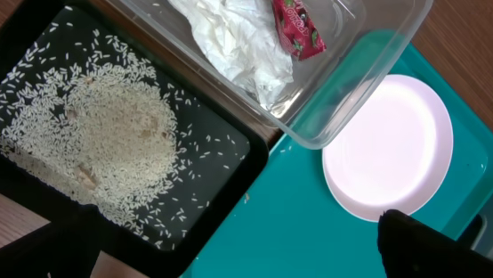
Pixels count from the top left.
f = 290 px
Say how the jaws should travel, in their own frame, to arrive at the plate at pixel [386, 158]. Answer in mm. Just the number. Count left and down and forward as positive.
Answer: -190, 141, 247
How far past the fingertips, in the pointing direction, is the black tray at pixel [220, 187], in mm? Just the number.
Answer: 201
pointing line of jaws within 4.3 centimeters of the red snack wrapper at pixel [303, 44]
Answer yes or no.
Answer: No.
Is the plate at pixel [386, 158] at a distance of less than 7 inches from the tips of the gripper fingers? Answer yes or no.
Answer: No.
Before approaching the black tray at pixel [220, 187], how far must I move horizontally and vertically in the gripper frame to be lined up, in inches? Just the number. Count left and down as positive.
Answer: 1.0, 6.0
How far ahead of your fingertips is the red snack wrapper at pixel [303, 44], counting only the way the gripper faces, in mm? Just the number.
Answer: 220
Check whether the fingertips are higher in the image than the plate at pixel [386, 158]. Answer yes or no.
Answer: No.
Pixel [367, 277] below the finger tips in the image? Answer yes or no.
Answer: Yes.
